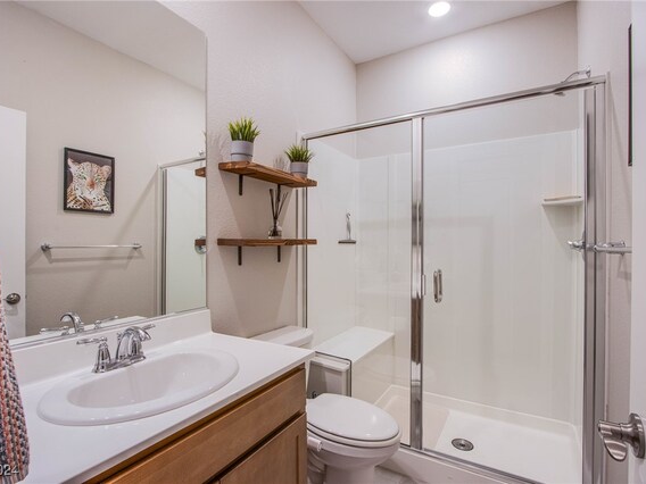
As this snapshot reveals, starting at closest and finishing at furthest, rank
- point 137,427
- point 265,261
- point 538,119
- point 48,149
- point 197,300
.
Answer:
point 137,427
point 48,149
point 197,300
point 265,261
point 538,119

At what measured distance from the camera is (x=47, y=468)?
55 centimetres

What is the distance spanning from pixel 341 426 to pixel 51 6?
180 cm

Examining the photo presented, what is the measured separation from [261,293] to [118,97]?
1080mm

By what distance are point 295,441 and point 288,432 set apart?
0.06 meters

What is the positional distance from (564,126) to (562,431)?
186cm

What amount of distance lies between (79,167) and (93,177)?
51mm

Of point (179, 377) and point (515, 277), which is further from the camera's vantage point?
point (515, 277)

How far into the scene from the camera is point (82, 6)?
1058mm

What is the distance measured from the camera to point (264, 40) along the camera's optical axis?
5.96 feet

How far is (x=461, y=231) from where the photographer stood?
2.33 metres

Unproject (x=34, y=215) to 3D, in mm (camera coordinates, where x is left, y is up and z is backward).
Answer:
(836, 77, -953)

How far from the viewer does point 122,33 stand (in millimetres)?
1163

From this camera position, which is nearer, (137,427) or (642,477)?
(642,477)

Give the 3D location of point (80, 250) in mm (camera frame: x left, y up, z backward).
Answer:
(775, -27, -1052)

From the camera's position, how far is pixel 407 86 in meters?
2.68

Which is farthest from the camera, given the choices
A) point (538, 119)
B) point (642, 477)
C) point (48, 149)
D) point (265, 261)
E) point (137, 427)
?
point (538, 119)

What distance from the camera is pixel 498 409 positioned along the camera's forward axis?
2.24 meters

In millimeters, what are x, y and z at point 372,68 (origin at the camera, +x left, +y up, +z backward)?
(-420, 1475, -2838)

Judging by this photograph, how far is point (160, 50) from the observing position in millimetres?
1288

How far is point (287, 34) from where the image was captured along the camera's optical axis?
6.62ft

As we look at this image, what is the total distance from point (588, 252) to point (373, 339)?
1396 millimetres

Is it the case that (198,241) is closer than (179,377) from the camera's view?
No
